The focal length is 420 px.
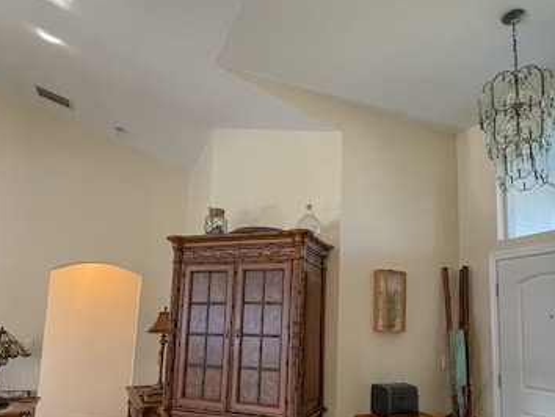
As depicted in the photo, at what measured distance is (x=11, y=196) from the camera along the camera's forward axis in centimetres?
467

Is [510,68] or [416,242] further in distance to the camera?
[416,242]

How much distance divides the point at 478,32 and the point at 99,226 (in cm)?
420

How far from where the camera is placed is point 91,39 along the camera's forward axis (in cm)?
346

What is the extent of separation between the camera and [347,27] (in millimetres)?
2766

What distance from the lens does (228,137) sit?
155 inches

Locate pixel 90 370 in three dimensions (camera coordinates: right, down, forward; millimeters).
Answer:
(-2460, 2180, 5421)

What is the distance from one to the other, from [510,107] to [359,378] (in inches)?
83.2

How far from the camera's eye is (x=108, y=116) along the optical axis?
471cm

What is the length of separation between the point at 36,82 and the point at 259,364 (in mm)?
3588

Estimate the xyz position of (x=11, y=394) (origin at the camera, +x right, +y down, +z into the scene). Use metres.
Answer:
(-2.47, 1.76, 3.86)

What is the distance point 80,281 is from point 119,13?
151 inches

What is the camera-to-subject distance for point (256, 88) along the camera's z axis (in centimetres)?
332

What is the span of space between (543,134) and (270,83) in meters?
1.96

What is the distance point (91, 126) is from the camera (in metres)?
5.11

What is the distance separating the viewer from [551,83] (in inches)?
84.9

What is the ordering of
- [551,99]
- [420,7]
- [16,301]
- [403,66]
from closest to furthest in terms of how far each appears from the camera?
[551,99], [420,7], [403,66], [16,301]

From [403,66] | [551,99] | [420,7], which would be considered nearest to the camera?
[551,99]

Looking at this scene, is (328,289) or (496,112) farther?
(328,289)

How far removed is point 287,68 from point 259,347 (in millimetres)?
2011

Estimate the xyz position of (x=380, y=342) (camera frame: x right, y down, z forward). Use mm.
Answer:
(837, 1095, 3179)

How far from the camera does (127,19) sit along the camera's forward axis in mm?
3076

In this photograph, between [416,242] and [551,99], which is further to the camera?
[416,242]
